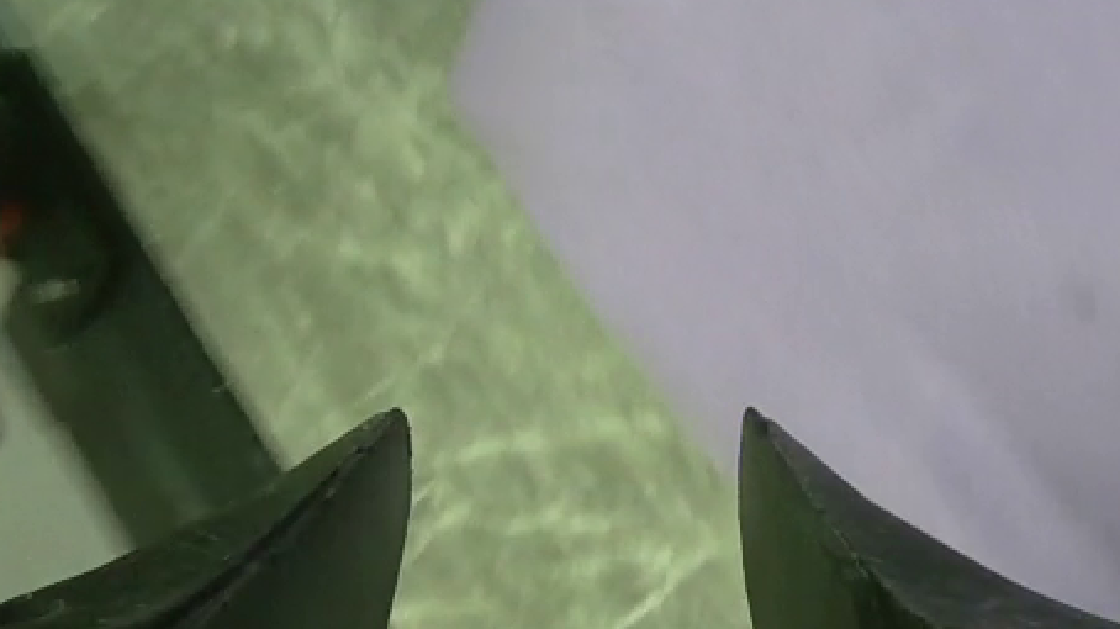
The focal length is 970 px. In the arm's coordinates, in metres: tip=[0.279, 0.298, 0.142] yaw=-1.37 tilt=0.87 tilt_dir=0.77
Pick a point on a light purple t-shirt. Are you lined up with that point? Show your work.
Light purple t-shirt: pixel (921, 75)
Going straight down, the gripper lands at: (857, 313)
Gap right in the picture ≈ 0.014 m
Gap up in the picture ≈ 0.060 m
Picture right, in the arm's axes = (cos(yaw), sin(yaw)) = (cos(-1.37), sin(-1.37)) = (0.199, -0.980)
Picture up, in the arm's axes = (-sin(yaw), cos(yaw)) = (0.980, 0.199)
Move = gap right × picture right + gap up × picture up = 0.014 × (0.199, -0.980) + 0.060 × (0.980, 0.199) = (0.062, -0.002) m
Target = tip + move = (0.279, 0.298) + (0.062, -0.002) = (0.341, 0.296) m
Length of the move = √(0.062² + (-0.002)²) = 0.062 m
Lined up (within 0.02 m)? 0.062 ≥ 0.02, so no
